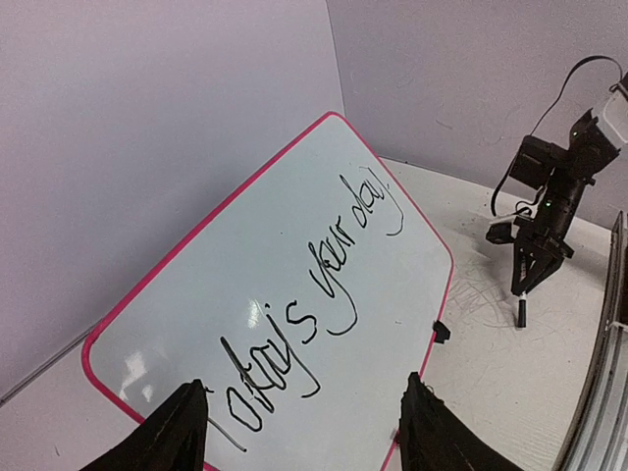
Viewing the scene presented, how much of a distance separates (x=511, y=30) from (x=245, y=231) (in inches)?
23.94

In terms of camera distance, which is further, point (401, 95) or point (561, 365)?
point (401, 95)

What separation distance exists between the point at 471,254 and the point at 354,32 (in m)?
0.594

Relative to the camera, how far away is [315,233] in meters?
0.339

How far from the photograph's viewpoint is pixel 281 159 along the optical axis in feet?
1.132

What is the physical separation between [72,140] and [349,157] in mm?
454

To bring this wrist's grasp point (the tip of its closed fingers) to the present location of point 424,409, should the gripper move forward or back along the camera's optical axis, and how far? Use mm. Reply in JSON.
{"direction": "back", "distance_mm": 17}

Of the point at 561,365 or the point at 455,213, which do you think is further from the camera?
the point at 455,213

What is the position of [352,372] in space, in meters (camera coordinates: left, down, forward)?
(-0.046, 0.138, 0.302)

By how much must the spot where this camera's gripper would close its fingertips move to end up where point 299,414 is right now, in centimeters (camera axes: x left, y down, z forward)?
(0.5, 10.5, 16.0)

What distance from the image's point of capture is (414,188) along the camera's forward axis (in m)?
0.711

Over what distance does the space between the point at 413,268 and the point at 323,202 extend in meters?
0.155

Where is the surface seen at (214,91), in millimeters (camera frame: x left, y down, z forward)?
(183, -276, 616)

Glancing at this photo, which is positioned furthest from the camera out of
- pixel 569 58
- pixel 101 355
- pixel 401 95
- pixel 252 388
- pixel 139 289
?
pixel 401 95

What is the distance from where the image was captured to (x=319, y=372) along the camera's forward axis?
282 millimetres

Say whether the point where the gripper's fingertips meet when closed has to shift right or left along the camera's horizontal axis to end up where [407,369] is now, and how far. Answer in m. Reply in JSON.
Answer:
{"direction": "right", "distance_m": 0.116}

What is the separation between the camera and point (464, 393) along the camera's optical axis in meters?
0.346

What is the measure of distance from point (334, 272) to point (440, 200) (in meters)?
0.426

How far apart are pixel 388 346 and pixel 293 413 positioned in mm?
136

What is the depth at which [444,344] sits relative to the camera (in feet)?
1.342

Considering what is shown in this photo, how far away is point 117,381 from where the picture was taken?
7.32 inches

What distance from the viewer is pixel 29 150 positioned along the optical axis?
405mm

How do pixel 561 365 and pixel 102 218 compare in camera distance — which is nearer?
pixel 561 365

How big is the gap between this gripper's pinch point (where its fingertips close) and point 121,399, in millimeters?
165

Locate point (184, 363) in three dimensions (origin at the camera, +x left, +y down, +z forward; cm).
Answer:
(8.8, 9.8, 22.0)

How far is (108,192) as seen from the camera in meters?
0.535

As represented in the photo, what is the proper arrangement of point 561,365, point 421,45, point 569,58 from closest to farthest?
1. point 561,365
2. point 569,58
3. point 421,45
